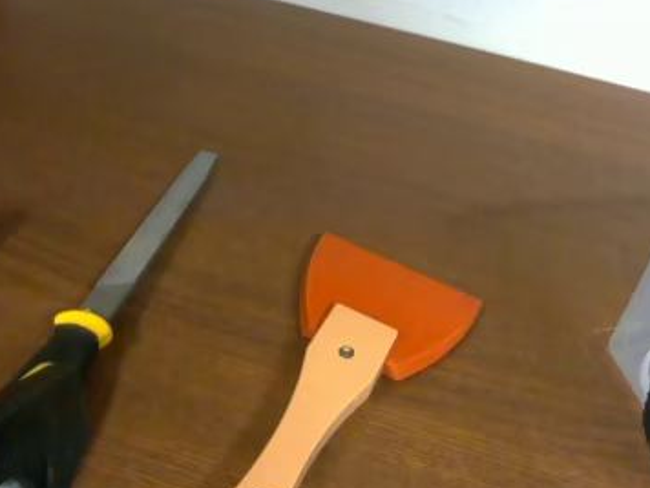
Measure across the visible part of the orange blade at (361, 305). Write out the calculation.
Real size ~ 8.4 cm
Endpoints: (305, 280), (453, 346)
Apparent size = sqrt((453 - 305)**2 + (346 - 280)**2) = 162 px
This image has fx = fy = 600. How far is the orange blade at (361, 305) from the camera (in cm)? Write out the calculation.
Distance = focal length * real size / apparent size = 600 * 8.4 / 162 = 31.1 cm
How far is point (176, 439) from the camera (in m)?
0.246
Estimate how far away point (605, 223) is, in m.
0.410
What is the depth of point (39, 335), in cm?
27.4
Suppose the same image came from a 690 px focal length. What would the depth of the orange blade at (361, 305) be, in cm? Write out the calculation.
Distance = focal length * real size / apparent size = 690 * 8.4 / 162 = 35.8 cm
